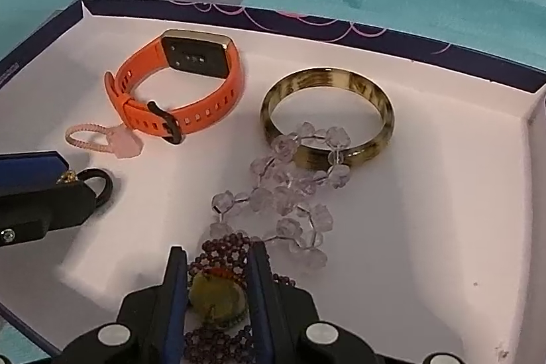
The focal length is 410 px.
If the camera were level and pointing due south, would the orange watch be toward the west or east?
A) east
B) west
-> A
Which way should the camera pan to bring the orange watch to the middle of the frame: right or left?
A) left
B) right
-> A
